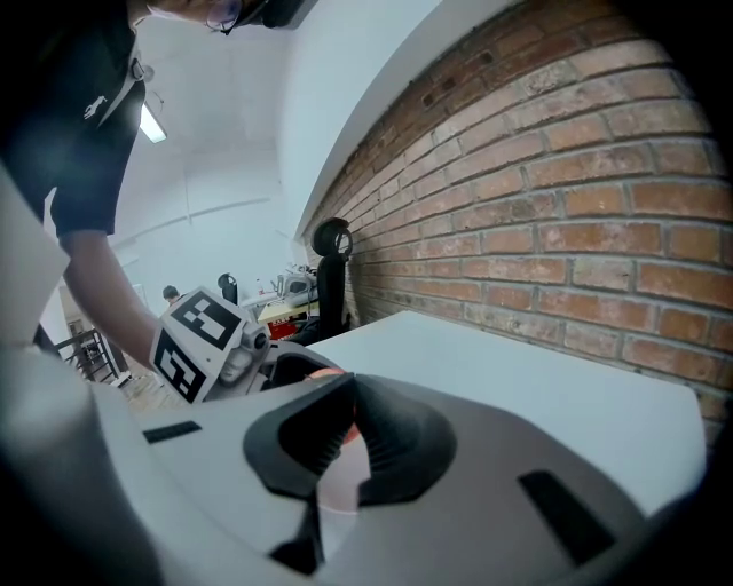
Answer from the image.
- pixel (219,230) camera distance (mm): 1745
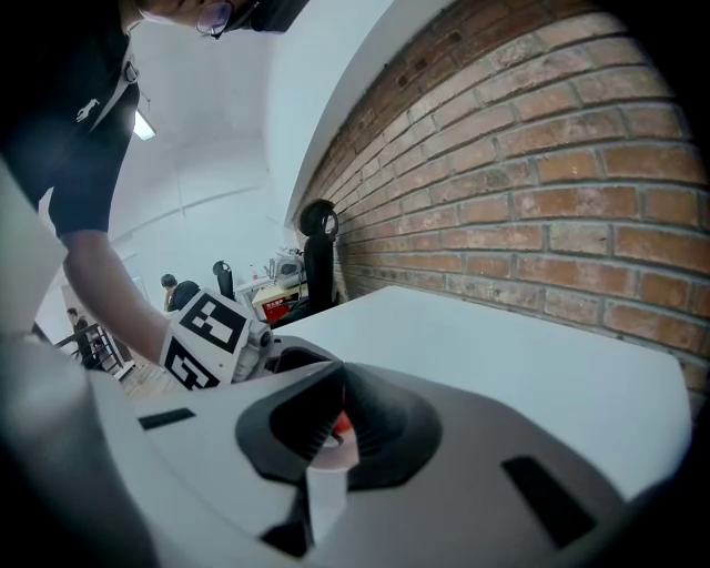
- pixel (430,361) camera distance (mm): 245
